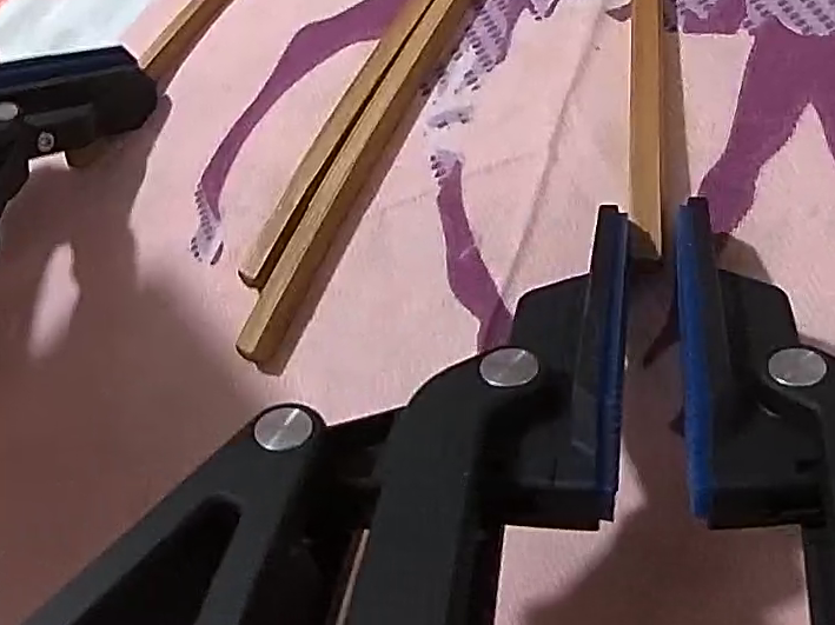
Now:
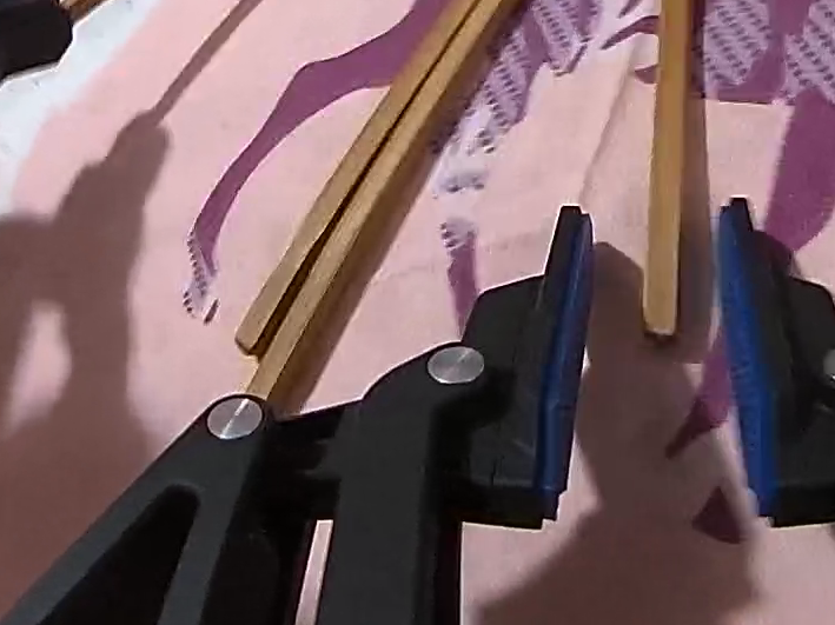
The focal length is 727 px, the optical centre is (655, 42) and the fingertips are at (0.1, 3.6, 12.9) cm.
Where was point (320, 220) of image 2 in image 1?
[316, 161]
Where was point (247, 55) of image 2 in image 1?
[247, 23]
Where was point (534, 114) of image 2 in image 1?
[515, 55]
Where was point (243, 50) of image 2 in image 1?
[242, 17]
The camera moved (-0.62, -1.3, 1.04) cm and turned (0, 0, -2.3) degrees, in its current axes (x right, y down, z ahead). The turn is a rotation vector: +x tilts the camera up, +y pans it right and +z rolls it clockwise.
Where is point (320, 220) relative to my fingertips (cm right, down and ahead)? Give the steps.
Same point in image 1: (316, 161)
Lens distortion: too large to triangulate
Depth by eye ≈ 13.0 cm
Right of the camera ≈ -6.6 cm
Down from the camera ≈ 3.5 cm
From the fingertips = (right, down, depth) - fingertips = (-6.6, 3.5, 13.0) - (0.1, 3.6, 12.9) = (-6.7, -0.1, 0.1) cm
Is that point where the fingertips would close? no
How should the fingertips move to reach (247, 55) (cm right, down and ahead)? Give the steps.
Same point in image 1: (247, 23)
Lens distortion: too large to triangulate
Depth by eye ≈ 16.6 cm
Right of the camera ≈ -10.5 cm
Down from the camera ≈ 0.3 cm
From the fingertips = (right, down, depth) - fingertips = (-10.5, 0.3, 16.6) - (0.1, 3.6, 12.9) = (-10.6, -3.3, 3.7) cm
Is that point where the fingertips would close? no
